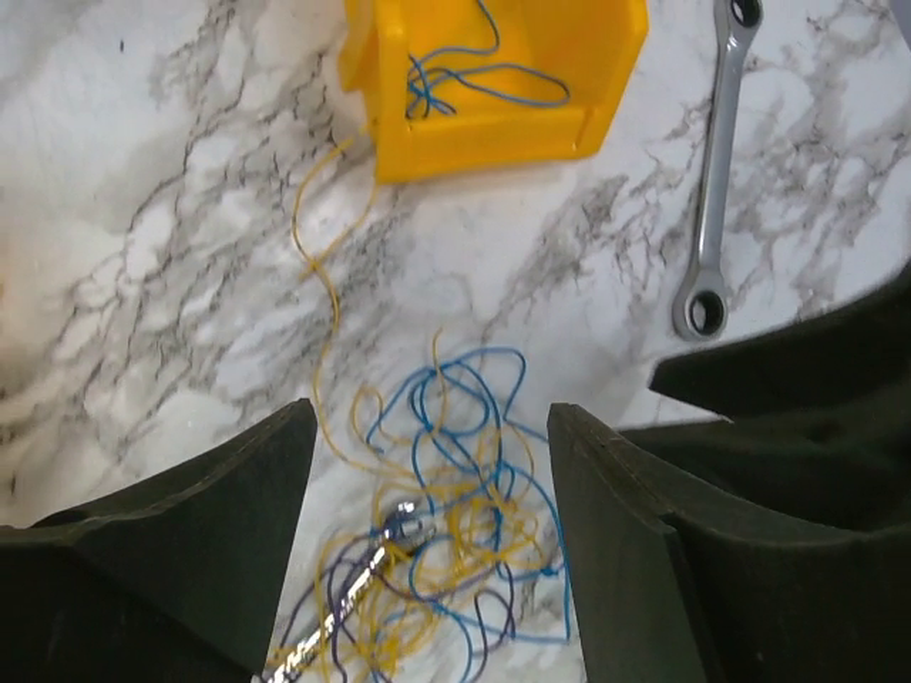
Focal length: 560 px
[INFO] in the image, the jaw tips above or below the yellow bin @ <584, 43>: Below
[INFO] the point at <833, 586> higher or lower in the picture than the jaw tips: Lower
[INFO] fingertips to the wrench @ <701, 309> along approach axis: 0.164 meters
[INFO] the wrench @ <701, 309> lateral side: Right
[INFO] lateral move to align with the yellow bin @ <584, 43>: 0.066 meters to the right
